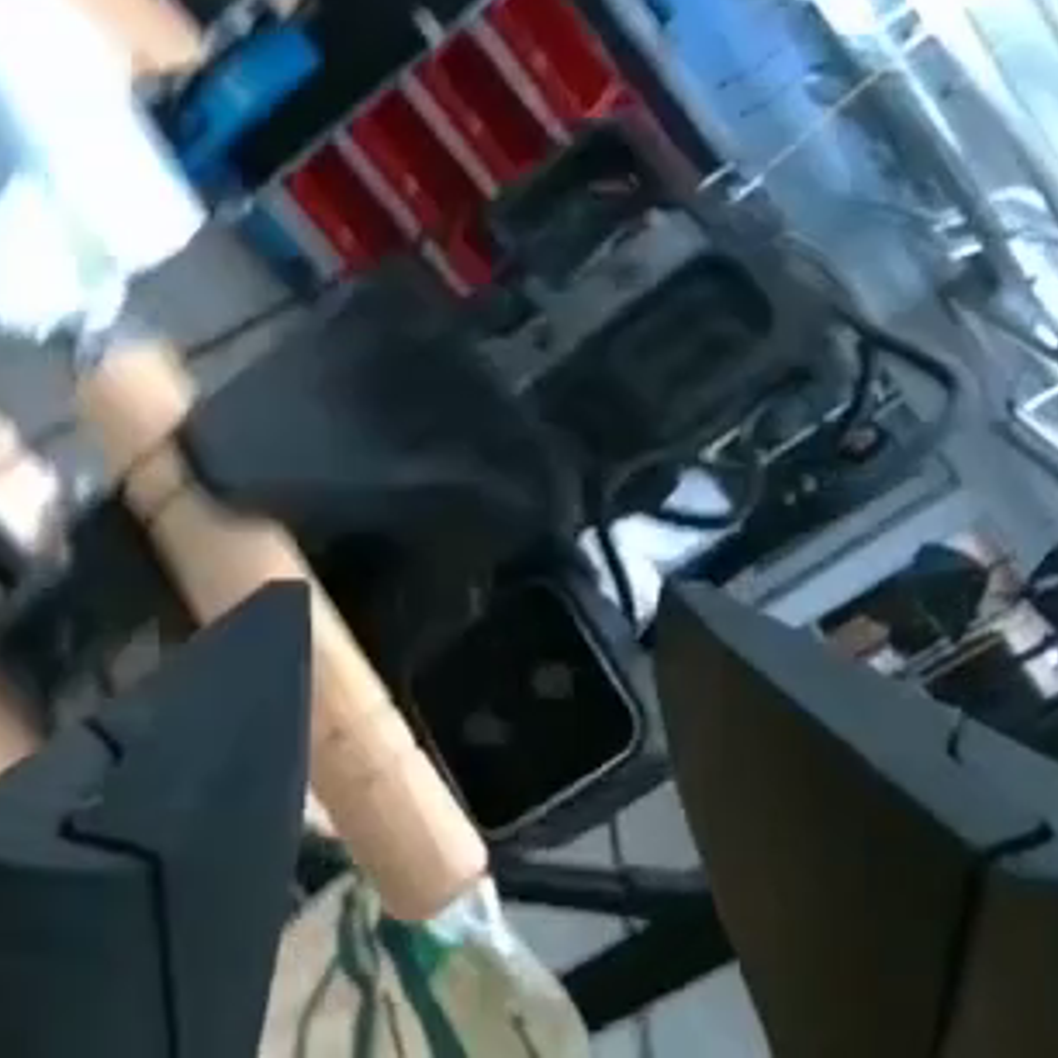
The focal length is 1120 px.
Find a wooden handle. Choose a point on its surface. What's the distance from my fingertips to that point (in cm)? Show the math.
Where the fingertips would meet: at (493, 641), depth ≈ 11.0 cm
Wooden handle: at (416, 845), depth ≈ 15.7 cm
Forward = object depth − fingertip depth = 15.7 − 11.0 = 4.7 cm
Right of the fingertips ≈ -0.6 cm
Down from the fingertips ≈ 3.7 cm
Straight-line distance = √(forward² + right² + down²) = √(4.7² + (-0.6)² + 3.7²) = 6.0 cm
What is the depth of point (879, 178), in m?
4.85
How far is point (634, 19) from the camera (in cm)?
399.1
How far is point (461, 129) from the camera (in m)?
4.03
